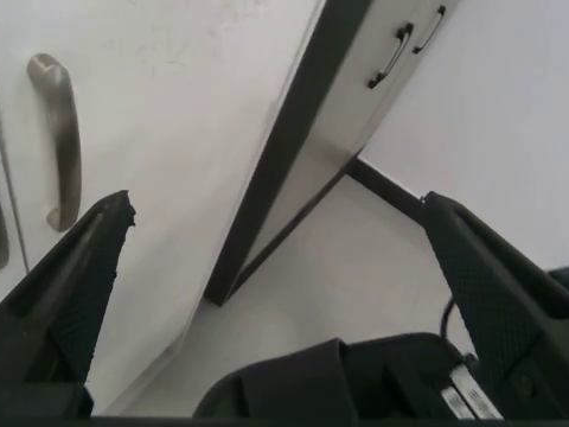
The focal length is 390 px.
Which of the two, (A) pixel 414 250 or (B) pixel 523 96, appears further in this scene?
(A) pixel 414 250

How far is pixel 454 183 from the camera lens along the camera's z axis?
4.313 feet

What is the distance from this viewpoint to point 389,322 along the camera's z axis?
1.159m

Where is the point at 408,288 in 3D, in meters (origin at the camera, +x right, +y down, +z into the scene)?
(0.394, 0.243, 1.276)

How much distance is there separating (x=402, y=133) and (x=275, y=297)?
0.699 meters

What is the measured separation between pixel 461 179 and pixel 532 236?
0.280 metres

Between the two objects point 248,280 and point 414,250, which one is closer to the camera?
point 248,280

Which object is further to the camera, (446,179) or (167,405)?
(446,179)

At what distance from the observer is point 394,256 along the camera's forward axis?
1336 millimetres

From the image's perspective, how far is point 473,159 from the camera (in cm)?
125.7

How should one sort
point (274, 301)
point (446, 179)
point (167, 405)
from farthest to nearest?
point (446, 179), point (274, 301), point (167, 405)

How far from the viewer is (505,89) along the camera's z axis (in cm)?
113.3

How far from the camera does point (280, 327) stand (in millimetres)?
988

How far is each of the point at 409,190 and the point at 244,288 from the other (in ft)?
2.356

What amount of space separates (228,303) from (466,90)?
3.005ft

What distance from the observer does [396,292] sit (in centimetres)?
124.3

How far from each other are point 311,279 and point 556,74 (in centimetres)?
84.3

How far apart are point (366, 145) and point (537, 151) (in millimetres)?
495

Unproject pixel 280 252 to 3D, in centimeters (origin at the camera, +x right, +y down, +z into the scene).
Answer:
(-1.6, 11.4, 114.5)

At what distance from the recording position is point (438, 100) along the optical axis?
122.2 cm

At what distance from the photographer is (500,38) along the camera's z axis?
108.0cm

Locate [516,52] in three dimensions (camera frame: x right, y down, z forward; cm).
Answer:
(61.3, -42.7, 108.1)

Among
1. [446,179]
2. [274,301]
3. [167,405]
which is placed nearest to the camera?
[167,405]
